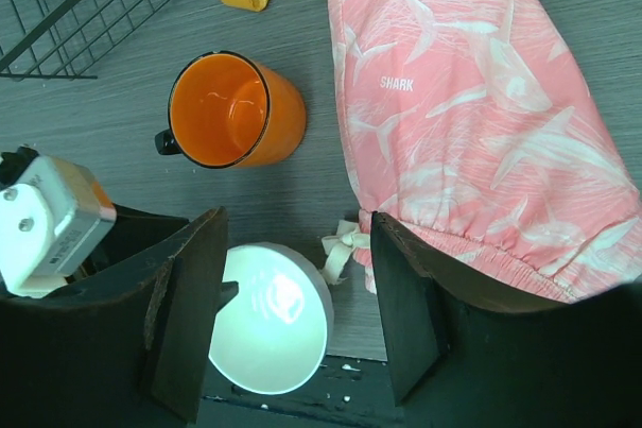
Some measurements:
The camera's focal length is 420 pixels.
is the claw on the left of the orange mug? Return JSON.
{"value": false}

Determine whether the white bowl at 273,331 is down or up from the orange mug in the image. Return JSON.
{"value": "down"}

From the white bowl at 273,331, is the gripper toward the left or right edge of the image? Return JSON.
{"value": "right"}

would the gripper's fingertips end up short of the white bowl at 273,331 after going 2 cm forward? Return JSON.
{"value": true}

